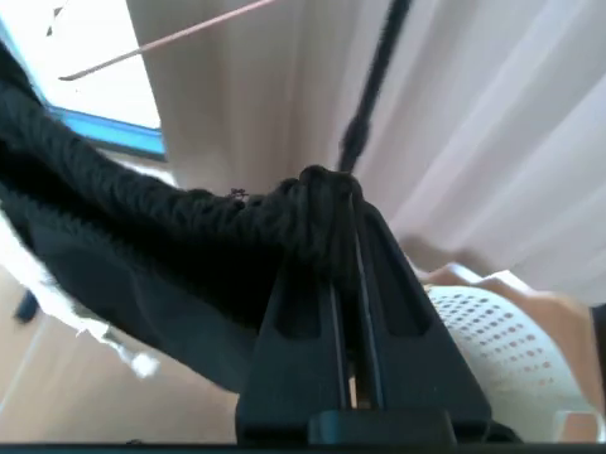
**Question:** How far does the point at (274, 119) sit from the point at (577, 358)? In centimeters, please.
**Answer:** Roughly 123.0 cm.

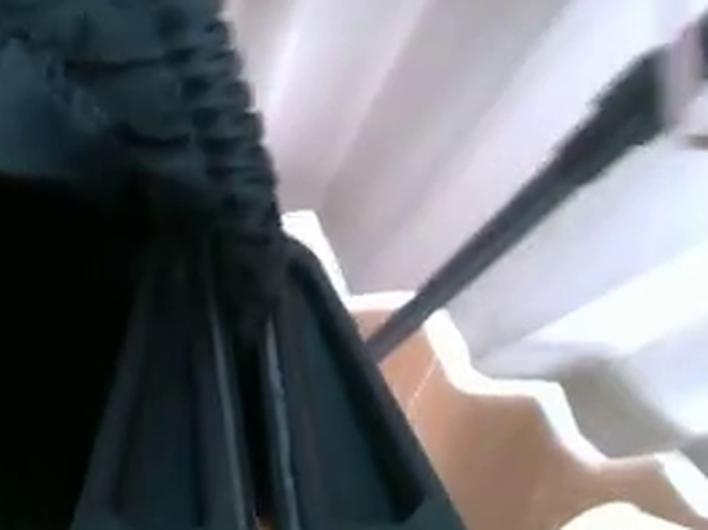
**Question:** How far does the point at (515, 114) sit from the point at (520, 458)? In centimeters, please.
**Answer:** Roughly 61.0 cm.

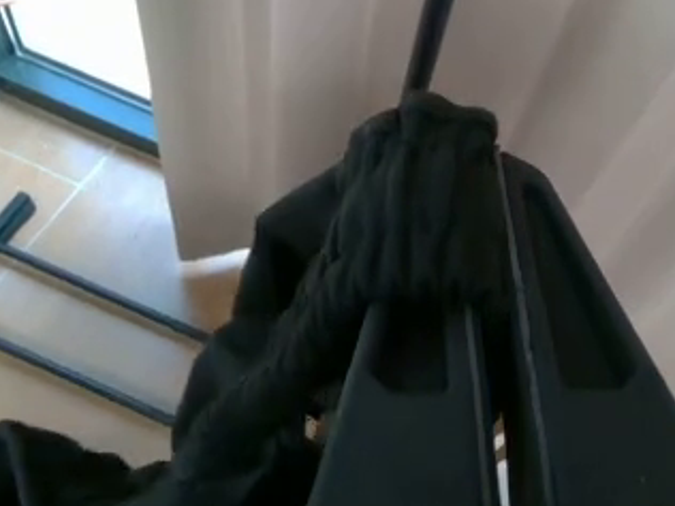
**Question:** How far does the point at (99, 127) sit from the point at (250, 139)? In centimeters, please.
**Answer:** Roughly 58.8 cm.

